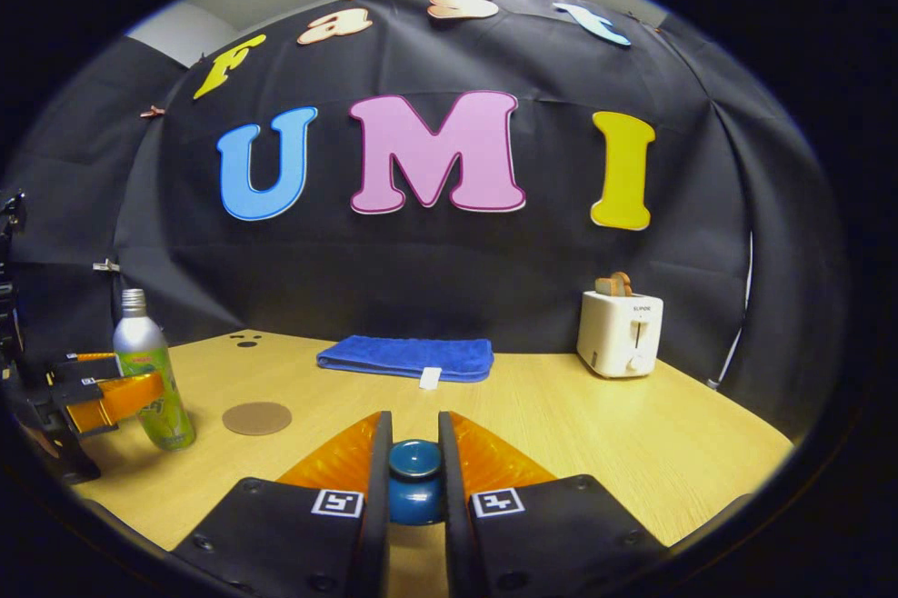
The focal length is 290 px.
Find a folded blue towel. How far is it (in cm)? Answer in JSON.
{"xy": [404, 358], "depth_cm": 59.6}
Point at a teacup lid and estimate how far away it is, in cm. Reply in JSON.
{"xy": [413, 481], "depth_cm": 8.9}
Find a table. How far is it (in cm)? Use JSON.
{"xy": [557, 418], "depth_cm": 33.8}
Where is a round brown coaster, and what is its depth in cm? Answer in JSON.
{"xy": [257, 418], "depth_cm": 32.3}
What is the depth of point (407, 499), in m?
0.080
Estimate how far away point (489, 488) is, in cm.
6.8
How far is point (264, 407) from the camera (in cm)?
36.0
